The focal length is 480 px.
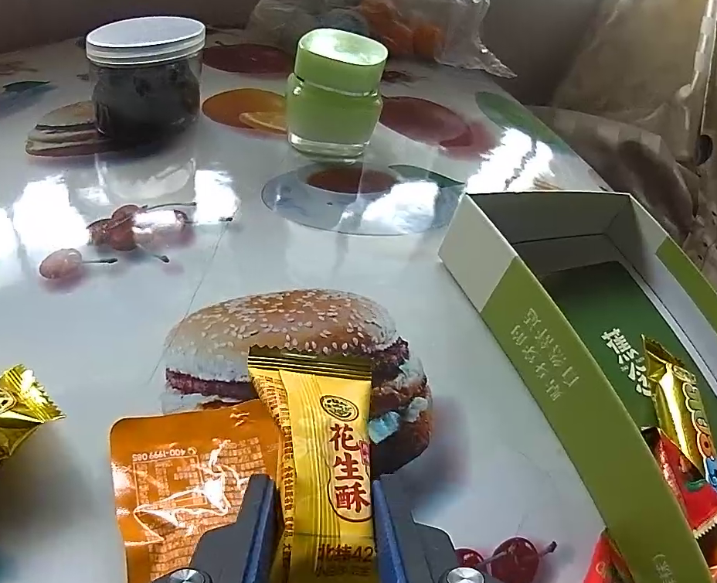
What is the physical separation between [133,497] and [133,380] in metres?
0.04

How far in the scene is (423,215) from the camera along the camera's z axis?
0.25 meters

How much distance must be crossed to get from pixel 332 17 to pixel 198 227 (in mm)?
295

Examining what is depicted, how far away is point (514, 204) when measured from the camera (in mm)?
218

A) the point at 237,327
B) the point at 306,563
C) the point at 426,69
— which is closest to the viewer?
the point at 306,563

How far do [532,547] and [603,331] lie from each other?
12.4 cm

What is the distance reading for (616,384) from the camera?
196 mm

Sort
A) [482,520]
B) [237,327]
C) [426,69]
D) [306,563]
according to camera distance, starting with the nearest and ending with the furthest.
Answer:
[306,563] < [482,520] < [237,327] < [426,69]

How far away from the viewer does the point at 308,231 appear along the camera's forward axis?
21.7cm

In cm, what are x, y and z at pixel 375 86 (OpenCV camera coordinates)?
(1.1, -11.4, 24.6)

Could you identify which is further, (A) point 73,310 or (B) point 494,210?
(B) point 494,210

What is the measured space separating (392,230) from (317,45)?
11.1 centimetres

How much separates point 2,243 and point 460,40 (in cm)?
39.0

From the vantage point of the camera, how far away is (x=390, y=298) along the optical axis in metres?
0.20

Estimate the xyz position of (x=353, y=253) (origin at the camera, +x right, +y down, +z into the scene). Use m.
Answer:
(-0.002, -0.017, 0.213)

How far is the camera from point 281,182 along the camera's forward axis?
0.24 meters

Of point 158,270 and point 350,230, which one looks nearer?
point 158,270

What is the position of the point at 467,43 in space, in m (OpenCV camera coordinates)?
(0.102, -0.230, 0.387)

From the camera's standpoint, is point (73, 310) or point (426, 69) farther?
point (426, 69)

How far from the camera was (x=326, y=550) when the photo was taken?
10.0 centimetres

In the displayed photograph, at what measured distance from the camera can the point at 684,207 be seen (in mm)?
546

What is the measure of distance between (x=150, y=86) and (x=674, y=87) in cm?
69.7

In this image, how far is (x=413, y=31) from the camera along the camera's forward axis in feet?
1.35
